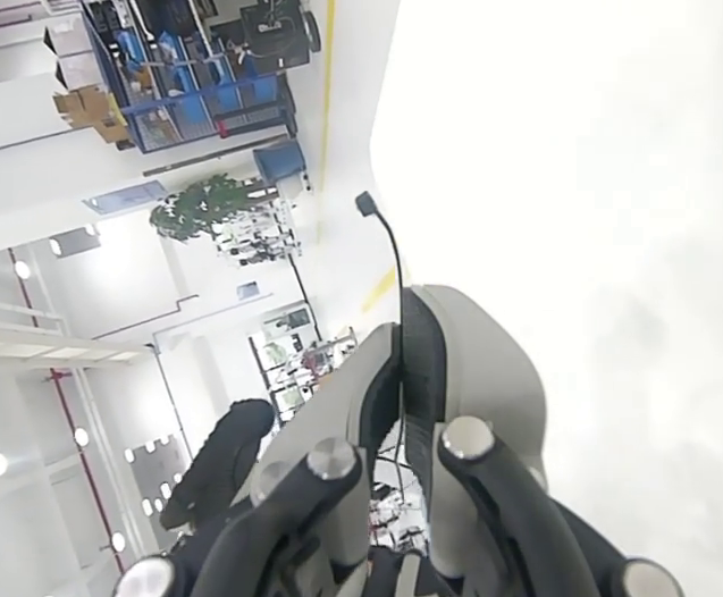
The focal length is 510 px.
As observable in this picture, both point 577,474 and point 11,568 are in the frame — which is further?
point 11,568

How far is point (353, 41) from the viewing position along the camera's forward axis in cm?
277.9

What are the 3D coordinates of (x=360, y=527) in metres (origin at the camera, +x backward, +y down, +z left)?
(-0.085, 0.039, 0.000)

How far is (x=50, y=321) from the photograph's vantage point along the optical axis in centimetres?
638.4

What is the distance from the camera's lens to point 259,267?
6.415 metres

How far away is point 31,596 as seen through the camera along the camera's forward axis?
4804 millimetres

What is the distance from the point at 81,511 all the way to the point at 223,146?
437.6cm

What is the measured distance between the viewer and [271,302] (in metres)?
6.494

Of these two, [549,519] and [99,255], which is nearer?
[549,519]

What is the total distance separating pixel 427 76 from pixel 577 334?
24.2 cm

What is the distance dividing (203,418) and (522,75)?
6.788 meters

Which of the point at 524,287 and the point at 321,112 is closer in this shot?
the point at 524,287

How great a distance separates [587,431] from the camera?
328mm

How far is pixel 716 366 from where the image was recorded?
0.203 metres

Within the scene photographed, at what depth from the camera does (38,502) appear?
536.2cm

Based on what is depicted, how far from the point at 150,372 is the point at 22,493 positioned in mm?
1830

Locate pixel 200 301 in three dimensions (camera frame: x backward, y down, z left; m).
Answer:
(-6.455, 0.055, 1.954)
